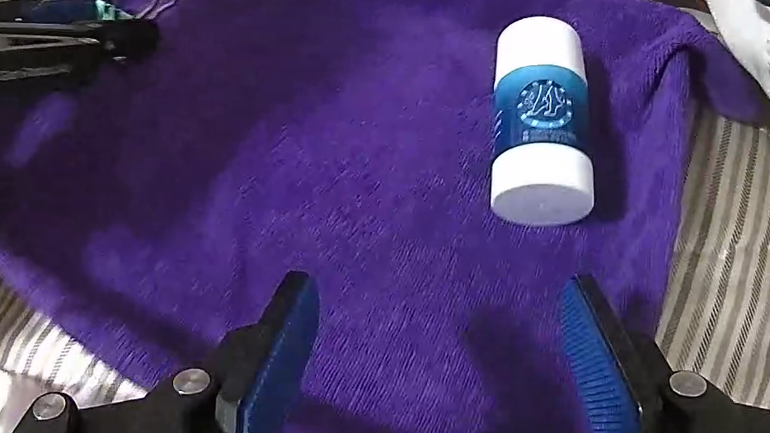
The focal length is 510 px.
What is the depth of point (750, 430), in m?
0.064
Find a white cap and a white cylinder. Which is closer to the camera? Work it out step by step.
White cap: pixel (537, 40), depth: about 18.7 cm
White cylinder: pixel (542, 181), depth: about 15.8 cm
Comparison: 15.8 < 18.7
Closer: white cylinder
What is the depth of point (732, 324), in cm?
16.7
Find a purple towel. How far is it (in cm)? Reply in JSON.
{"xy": [307, 118], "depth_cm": 21.2}
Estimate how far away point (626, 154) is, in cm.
19.7
